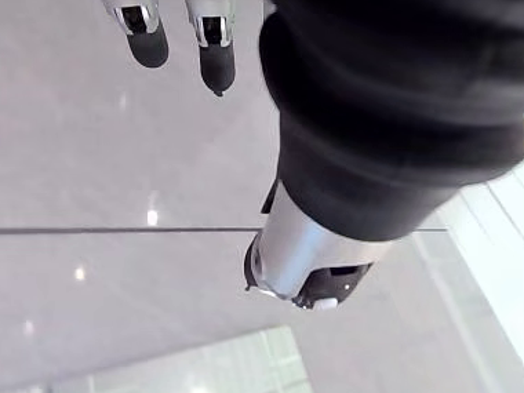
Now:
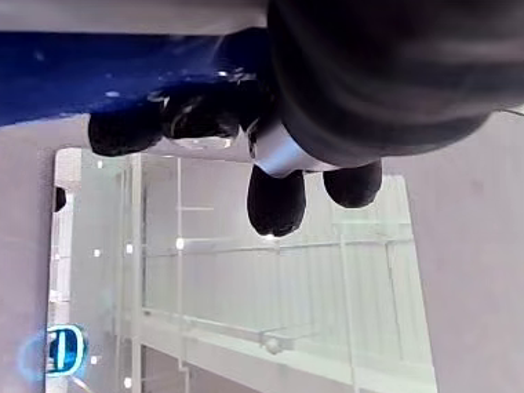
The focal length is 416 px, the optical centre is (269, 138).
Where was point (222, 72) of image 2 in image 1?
moved
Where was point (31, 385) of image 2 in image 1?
out of view
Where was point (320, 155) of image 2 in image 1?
on the gripper
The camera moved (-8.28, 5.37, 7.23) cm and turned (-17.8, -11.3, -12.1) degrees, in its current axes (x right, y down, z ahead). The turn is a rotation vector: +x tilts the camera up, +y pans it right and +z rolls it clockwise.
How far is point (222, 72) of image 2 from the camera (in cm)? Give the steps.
Same point in image 1: it moved, so can't triangulate
Depth by eye ≈ 9.0 cm
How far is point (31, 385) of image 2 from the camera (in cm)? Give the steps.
Same point in image 1: out of view, so can't triangulate
Depth by eye ≈ 35.7 cm
